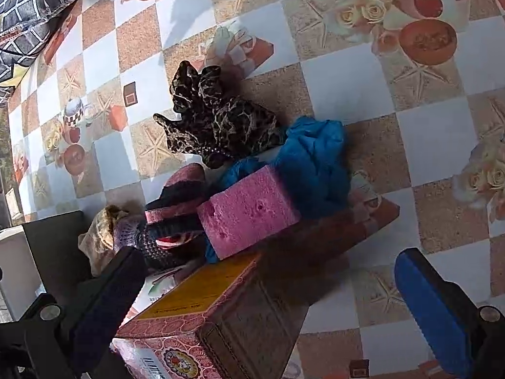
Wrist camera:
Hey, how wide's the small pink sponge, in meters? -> 0.045 m.
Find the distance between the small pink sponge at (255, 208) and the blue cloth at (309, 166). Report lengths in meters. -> 0.050 m.
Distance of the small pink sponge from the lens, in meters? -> 0.215 m.
